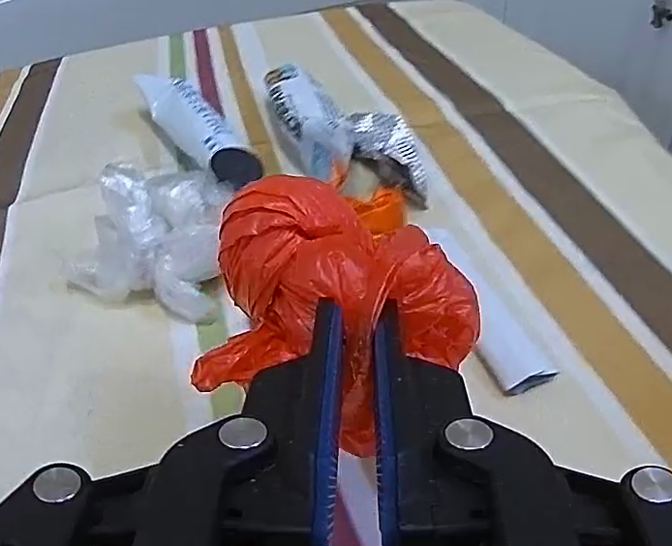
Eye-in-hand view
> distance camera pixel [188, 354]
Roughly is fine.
0.22 m.
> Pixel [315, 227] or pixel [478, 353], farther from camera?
Pixel [478, 353].
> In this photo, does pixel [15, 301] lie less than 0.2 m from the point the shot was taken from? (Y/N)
N.
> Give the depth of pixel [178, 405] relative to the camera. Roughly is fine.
0.20 m.
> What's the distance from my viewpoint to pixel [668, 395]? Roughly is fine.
0.18 m.
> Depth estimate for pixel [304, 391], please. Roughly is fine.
0.10 m.
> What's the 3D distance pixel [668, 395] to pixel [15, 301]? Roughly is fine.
0.26 m.
